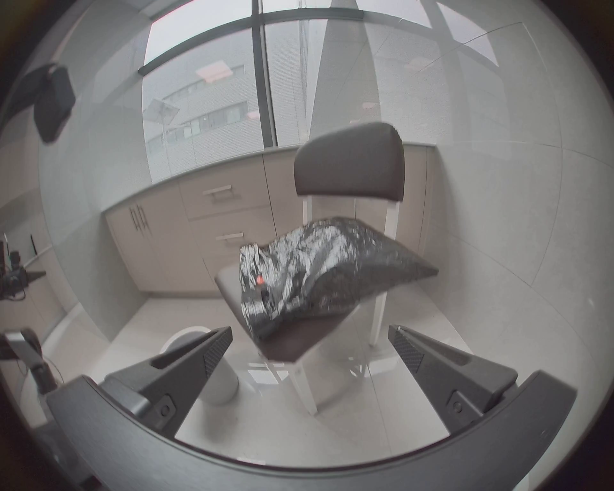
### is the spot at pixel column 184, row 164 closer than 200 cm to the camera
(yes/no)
yes

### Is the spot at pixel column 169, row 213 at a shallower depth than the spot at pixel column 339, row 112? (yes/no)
yes

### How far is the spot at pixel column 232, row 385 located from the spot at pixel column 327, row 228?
65.7 cm

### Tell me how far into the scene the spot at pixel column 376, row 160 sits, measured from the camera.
35.3 cm

